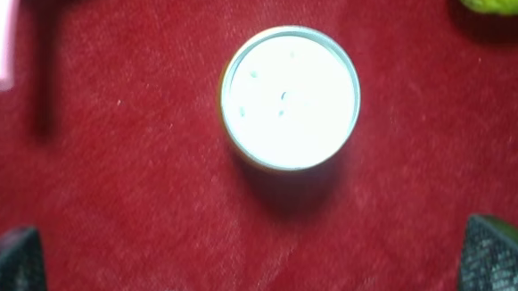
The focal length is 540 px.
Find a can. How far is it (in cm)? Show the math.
Position in the image: (291, 95)
Endpoints: (289, 26), (289, 171)
Size in the image = 171 - 26 = 145 px
Physical size ~ 6.1 cm
Distance = focal length * physical size / size in the image = 540 * 6.1 / 145 = 22.7 cm
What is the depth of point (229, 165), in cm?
31.9
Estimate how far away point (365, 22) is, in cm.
31.9
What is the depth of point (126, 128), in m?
0.319
